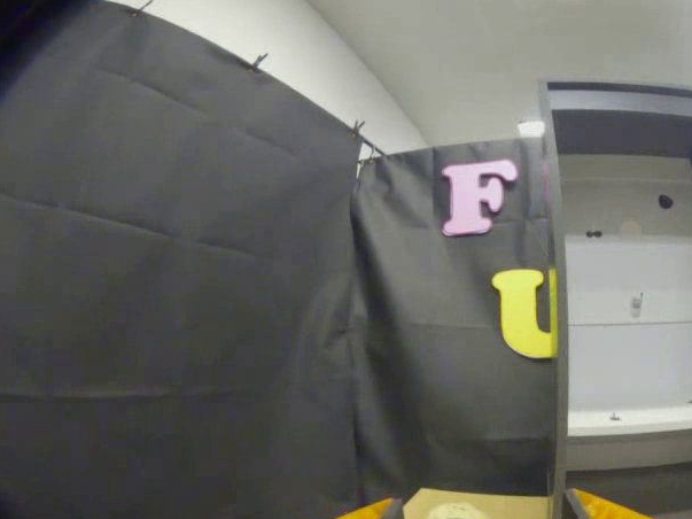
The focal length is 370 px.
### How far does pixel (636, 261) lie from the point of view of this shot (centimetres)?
The depth of pixel (636, 261) is 61.5 centimetres.

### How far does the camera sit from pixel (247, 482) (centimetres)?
The distance between the lens and pixel (247, 482) is 79.0 centimetres.

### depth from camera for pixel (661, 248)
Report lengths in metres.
From the lens, pixel (661, 248) is about 0.590 metres away.

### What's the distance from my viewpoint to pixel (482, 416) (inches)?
Pixel (482, 416) has a depth from the camera of 36.9 inches.

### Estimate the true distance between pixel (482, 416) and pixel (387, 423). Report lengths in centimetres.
Taking depth into account, pixel (482, 416) and pixel (387, 423) are 31.8 centimetres apart.

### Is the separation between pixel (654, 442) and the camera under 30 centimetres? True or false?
false

